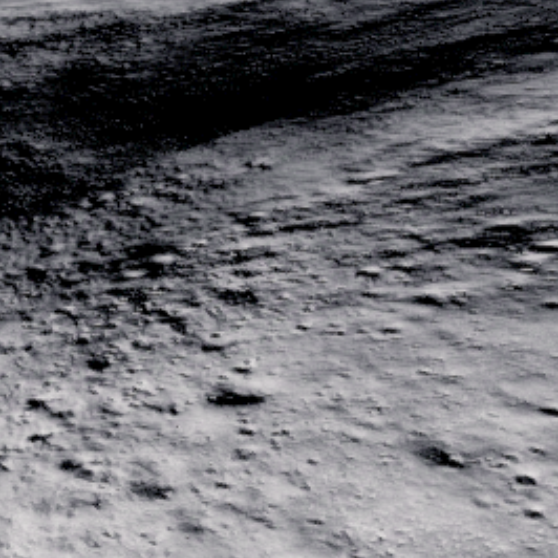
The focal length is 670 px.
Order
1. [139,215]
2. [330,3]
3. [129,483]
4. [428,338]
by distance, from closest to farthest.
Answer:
[129,483] < [428,338] < [139,215] < [330,3]

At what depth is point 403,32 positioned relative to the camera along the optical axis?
161 ft

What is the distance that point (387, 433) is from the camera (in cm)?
1266

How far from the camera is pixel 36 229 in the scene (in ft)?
116

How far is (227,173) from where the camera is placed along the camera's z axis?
3530 cm

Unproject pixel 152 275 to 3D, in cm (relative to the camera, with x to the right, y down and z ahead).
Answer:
(-488, -19, 2511)

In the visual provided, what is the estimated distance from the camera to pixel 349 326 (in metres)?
17.1

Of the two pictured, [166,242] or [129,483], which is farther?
[166,242]

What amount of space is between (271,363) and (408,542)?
21.7ft

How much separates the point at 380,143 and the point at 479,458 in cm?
2258

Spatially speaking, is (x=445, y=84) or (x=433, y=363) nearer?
(x=433, y=363)

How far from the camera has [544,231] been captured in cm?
1932

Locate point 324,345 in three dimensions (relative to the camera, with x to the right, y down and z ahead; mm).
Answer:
(968, 1473, 16470)

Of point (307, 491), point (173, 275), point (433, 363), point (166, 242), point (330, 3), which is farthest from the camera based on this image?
point (330, 3)

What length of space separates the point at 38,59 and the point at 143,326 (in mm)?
59131

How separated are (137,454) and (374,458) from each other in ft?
15.9

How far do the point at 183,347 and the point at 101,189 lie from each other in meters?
22.9

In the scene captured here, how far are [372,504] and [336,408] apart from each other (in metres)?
2.96

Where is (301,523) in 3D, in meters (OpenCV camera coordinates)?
(0.25, 3.66, 10.94)

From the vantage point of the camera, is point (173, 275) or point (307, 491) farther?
point (173, 275)

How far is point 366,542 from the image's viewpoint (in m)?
10.3

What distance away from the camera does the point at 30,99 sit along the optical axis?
2258 inches

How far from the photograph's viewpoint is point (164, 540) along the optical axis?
1116 centimetres
